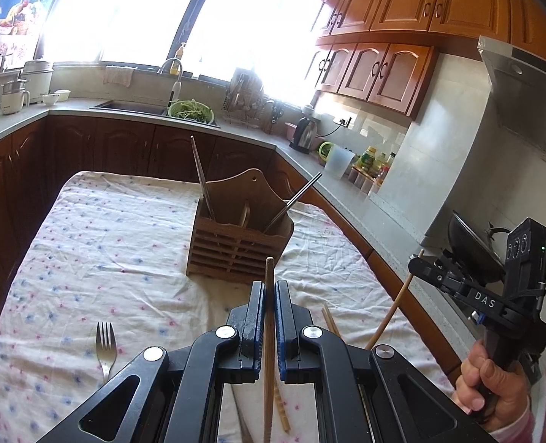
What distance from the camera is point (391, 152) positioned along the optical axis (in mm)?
1241

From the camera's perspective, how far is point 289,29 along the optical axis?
1.552 meters

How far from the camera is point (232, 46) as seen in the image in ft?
4.988

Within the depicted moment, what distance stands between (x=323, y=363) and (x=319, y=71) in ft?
6.267

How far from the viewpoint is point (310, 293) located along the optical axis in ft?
1.465

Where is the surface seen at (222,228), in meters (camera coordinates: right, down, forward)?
(-0.073, 0.010, 0.334)

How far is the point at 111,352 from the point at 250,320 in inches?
9.98

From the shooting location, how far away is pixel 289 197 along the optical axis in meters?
1.187

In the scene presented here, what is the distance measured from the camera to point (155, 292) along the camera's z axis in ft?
1.022

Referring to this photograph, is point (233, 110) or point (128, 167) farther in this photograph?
point (233, 110)

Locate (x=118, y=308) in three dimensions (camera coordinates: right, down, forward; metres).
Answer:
(-0.215, 0.120, 0.258)

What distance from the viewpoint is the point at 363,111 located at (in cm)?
148.0

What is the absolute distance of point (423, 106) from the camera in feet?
2.738

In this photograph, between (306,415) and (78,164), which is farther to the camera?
(78,164)

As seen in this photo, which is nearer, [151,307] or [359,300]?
[151,307]

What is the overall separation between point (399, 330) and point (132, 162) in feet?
4.637

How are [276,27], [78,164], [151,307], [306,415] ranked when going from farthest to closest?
1. [276,27]
2. [78,164]
3. [151,307]
4. [306,415]

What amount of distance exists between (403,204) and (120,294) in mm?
1055

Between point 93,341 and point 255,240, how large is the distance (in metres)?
0.278

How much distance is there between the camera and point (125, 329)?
23.9cm

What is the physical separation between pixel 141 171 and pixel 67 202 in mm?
898

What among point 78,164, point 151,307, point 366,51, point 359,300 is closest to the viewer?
point 151,307

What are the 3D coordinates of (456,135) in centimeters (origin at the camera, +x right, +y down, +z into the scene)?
(74.7, -35.4, 68.4)
